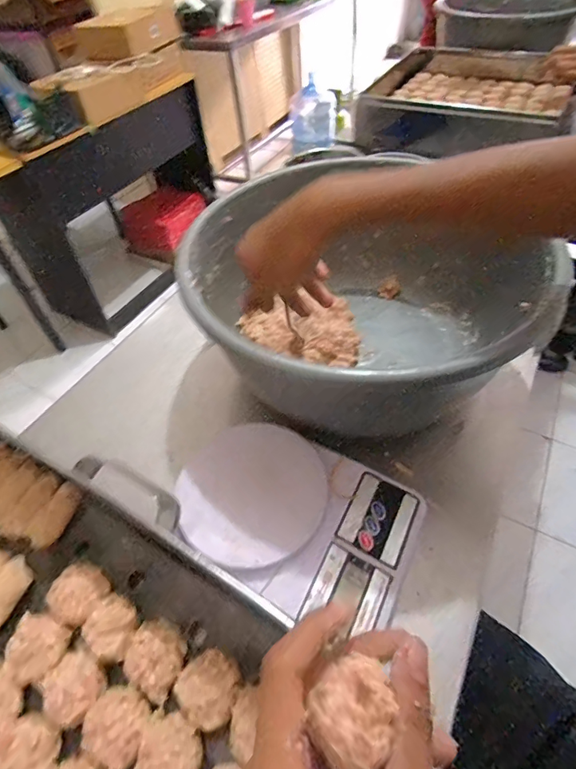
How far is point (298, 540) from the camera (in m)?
0.383
